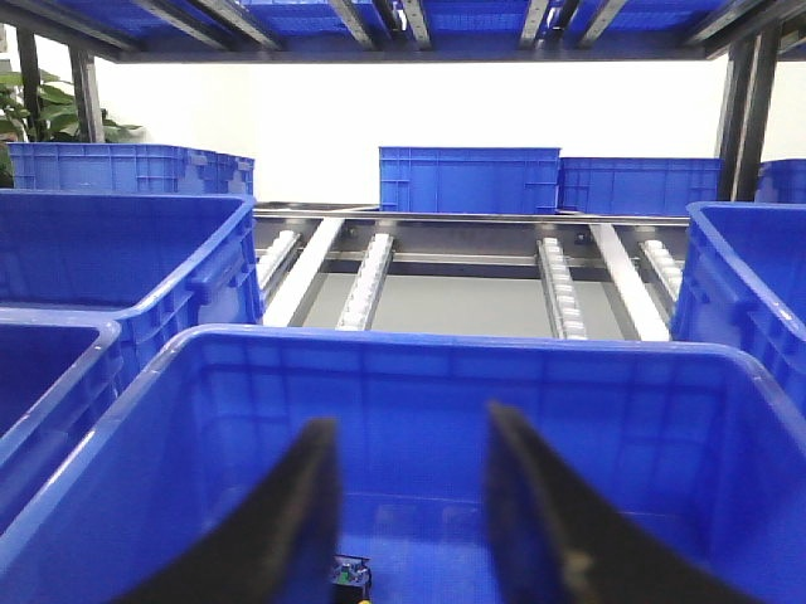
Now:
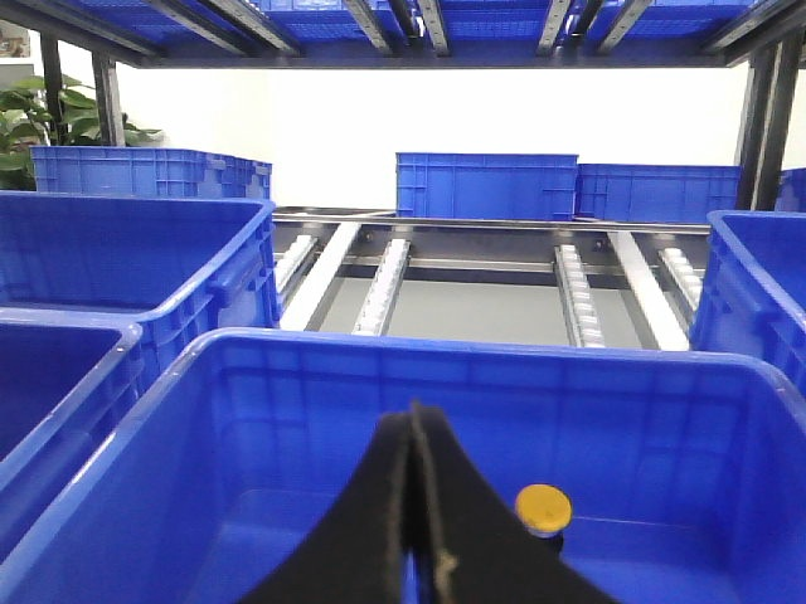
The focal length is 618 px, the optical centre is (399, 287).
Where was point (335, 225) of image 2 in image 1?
[318, 221]
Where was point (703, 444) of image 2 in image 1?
[682, 434]
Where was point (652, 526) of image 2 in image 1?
[634, 515]
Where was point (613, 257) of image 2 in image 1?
[595, 249]
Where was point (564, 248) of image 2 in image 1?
[547, 241]
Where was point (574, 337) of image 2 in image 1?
[557, 330]
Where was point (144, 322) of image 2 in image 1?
[122, 320]
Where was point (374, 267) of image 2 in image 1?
[358, 262]
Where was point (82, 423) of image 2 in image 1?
[59, 422]
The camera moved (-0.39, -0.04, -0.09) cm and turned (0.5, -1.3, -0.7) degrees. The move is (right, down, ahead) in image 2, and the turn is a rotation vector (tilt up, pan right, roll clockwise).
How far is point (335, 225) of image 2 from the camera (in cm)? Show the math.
Match in image 1: (318, 221)
Lens distortion: small
With the camera's turn undone = (318, 221) rotated by (-0.5, 1.3, 0.7) degrees = (333, 226)
Parallax in x = 333 - 335 = -2 px, too small to triangulate
Depth ≈ 115.2 cm
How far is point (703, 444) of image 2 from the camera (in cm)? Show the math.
Match in image 1: (682, 434)
Lens distortion: small
With the camera's turn undone = (682, 434) rotated by (-0.5, 1.3, 0.7) degrees = (698, 445)
Parallax in x = 698 - 703 = -5 px, too small to triangulate
Depth ≈ 47.6 cm
